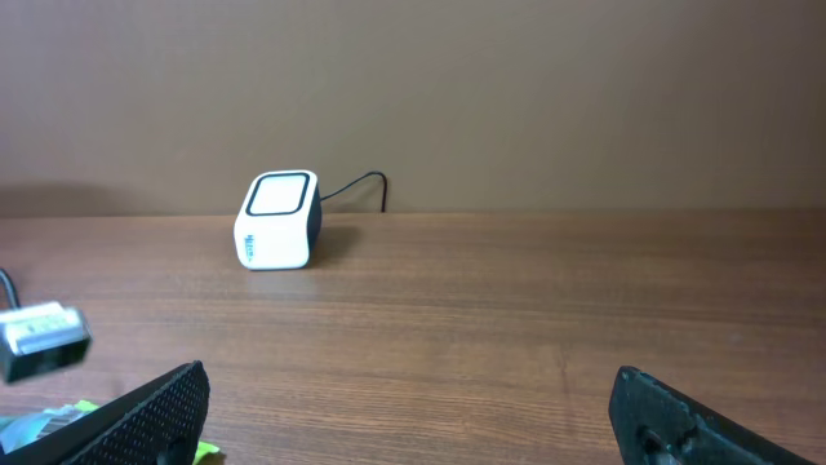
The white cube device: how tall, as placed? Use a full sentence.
As it sits, the white cube device is 0.085 m tall.

